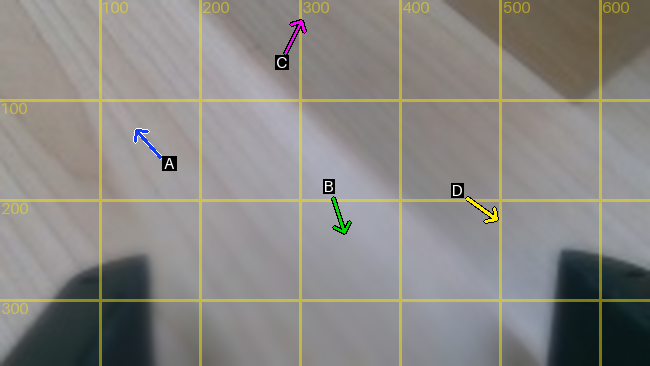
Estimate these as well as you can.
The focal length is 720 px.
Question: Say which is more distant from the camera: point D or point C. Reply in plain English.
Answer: Point C is more distant.

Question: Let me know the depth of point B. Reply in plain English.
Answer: About 12.0cm.

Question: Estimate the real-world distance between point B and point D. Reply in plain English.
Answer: Around 2.6cm.

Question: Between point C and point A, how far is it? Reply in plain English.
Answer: Estimated: 3.9cm.

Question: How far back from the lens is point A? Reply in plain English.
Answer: It's roughly 13.0cm from the lens.

